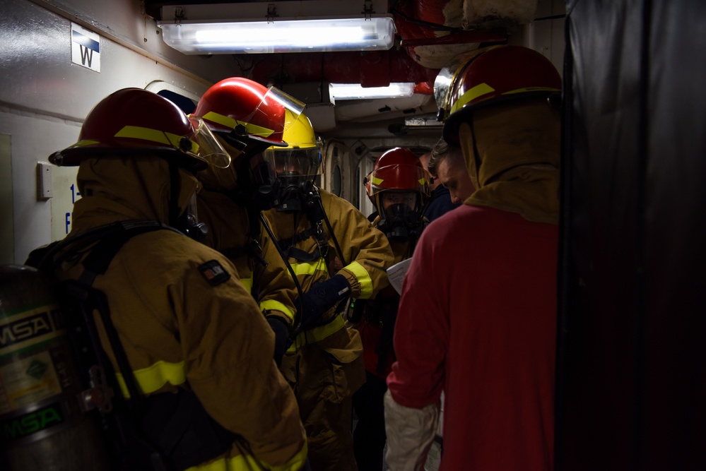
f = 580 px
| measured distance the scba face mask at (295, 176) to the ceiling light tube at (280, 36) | 0.48 m. |
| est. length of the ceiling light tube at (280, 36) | 0.72 m. |
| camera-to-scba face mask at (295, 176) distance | 1.66 m. |
